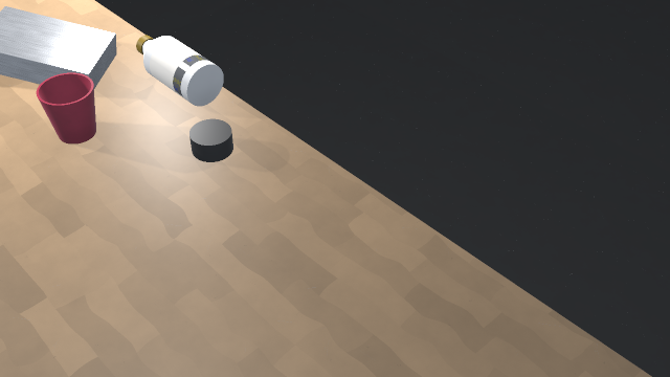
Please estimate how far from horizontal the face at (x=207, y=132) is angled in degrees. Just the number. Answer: 0
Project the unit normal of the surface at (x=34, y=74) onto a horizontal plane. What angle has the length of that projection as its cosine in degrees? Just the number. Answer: 0
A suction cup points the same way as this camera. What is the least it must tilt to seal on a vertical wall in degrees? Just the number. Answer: 43
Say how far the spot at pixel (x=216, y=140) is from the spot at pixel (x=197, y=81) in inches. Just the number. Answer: 4.7
